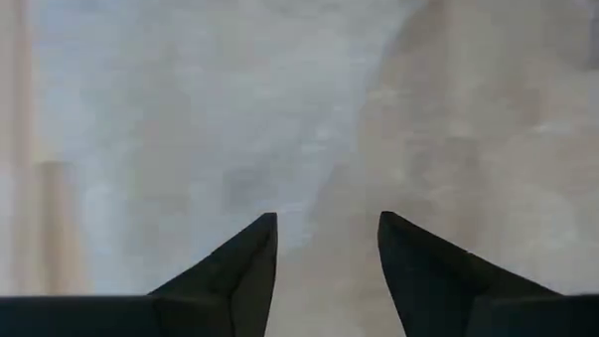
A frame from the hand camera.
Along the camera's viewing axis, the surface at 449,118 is 15.5 centimetres out.
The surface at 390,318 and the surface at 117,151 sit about 15.7 centimetres from each other.
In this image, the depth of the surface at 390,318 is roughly 15.2 centimetres.
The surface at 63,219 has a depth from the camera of 16.2 centimetres.
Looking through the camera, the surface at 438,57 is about 15.6 centimetres away.
